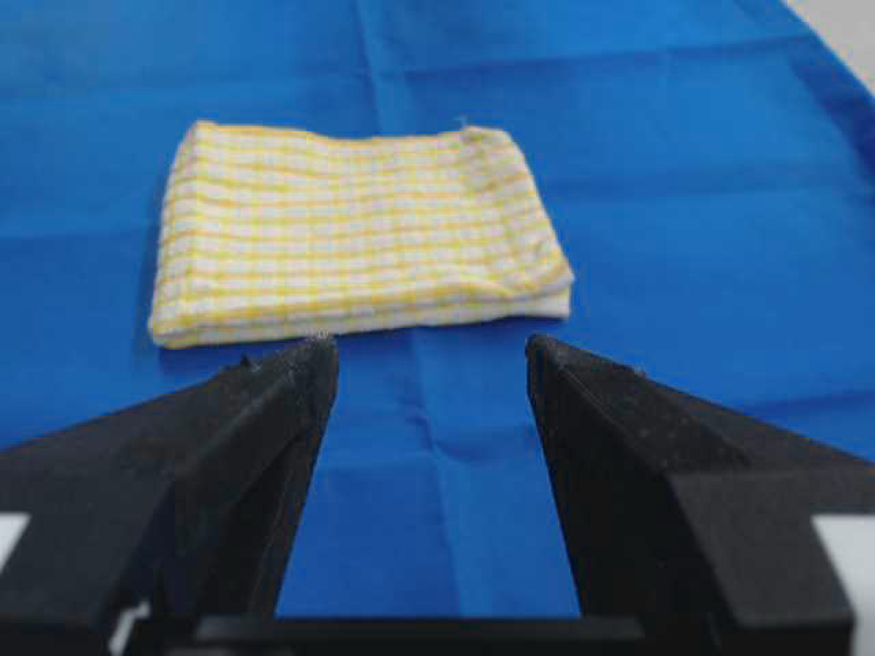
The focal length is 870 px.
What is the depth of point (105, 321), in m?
0.38
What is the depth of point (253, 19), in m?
0.59
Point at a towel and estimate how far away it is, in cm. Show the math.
Location: (298, 233)
Opposite edges: (160, 237), (541, 206)
Span in pixels = sqrt((541 - 160)^2 + (237 - 206)^2) = 382 px
Real span: about 18.0 cm
Depth = focal length * real span / span in pixels = 870 * 18.0 / 382 = 41.0 cm
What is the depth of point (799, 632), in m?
0.08
